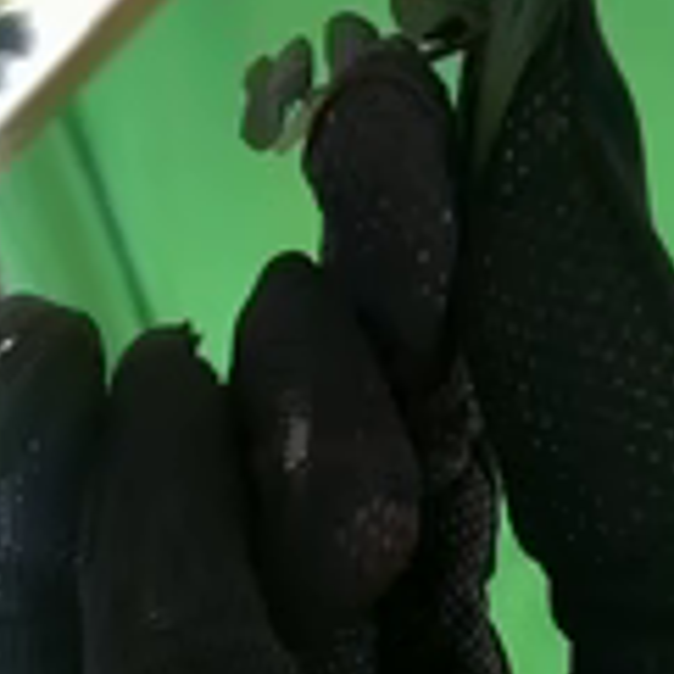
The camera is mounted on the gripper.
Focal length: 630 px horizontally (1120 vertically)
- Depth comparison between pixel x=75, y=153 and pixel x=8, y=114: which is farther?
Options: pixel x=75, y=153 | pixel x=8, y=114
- pixel x=75, y=153
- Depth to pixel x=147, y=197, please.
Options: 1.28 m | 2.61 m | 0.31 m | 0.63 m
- 1.28 m
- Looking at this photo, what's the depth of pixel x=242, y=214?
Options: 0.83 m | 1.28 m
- 1.28 m
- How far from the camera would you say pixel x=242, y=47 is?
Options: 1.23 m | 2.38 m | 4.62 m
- 1.23 m
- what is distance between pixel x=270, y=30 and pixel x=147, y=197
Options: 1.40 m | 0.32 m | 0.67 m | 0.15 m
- 0.32 m
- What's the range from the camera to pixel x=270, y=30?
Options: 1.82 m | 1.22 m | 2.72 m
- 1.22 m
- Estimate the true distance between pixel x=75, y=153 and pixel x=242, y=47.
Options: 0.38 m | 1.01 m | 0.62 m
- 0.38 m
